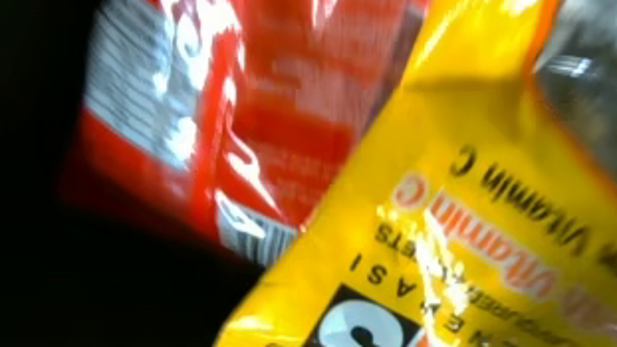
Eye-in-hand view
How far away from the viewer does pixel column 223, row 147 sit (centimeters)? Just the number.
14.7
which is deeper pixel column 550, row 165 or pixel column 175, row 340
pixel column 175, row 340
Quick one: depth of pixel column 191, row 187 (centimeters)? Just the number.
15.8
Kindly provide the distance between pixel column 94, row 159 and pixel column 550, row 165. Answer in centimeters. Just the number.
12.0
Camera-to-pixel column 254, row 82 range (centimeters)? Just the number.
13.7
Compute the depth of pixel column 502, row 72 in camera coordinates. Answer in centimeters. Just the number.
9.6
